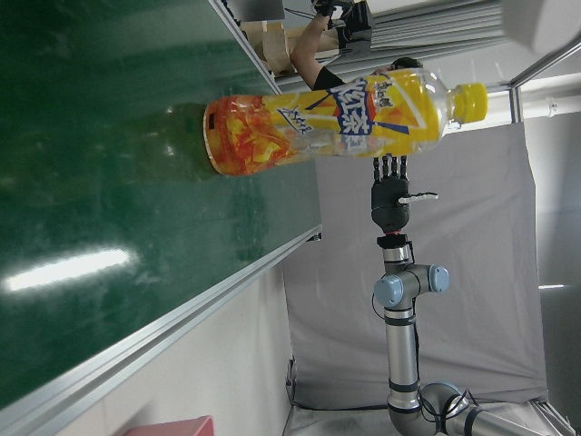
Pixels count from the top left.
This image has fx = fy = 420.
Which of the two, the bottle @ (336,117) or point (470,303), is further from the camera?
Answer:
point (470,303)
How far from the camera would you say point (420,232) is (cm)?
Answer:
153
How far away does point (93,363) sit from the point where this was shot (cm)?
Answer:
17
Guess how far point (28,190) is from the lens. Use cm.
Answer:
14
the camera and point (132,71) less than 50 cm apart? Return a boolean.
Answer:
True
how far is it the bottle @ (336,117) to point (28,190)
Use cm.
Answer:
23
